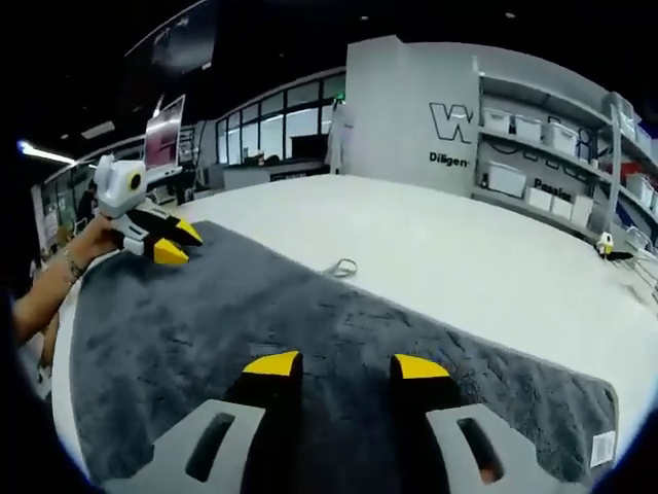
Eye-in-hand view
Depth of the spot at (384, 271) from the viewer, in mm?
About 250 mm.

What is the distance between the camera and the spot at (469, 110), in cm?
About 169.2 cm.

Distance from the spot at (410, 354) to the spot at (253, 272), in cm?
I get 18.5 cm.

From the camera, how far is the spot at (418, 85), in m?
Close to 1.865 m.

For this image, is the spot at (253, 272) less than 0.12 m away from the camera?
No

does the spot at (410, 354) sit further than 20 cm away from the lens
No

